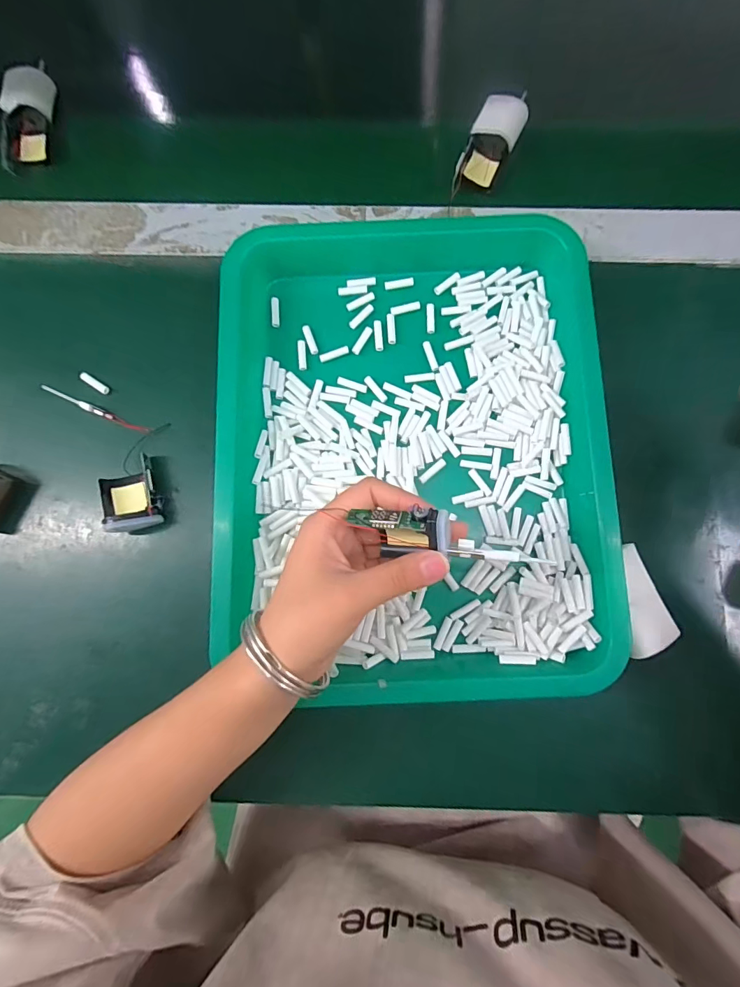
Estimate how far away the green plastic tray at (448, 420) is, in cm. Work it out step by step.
Edge pixels: (419, 219), (419, 703)
Actual size: about 33.8 cm
Size in pixels = 703 - 219 = 484 px
Focal length: about 430 px
Depth = focal length * actual size / size in pixels = 430 * 33.8 / 484 = 30.0 cm
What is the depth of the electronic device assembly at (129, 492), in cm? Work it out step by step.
Edge pixels: (143, 454), (143, 531)
Actual size: about 5.5 cm
Size in pixels = 531 - 454 = 77 px
Depth = focal length * actual size / size in pixels = 430 * 5.5 / 77 = 30.7 cm
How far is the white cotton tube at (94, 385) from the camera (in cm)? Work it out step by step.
Edge pixels: (79, 374), (110, 393)
Actual size: about 2.8 cm
Size in pixels = sqrt((110 - 79)^2 + (393 - 374)^2) = 36 px
Depth = focal length * actual size / size in pixels = 430 * 2.8 / 36 = 33.4 cm
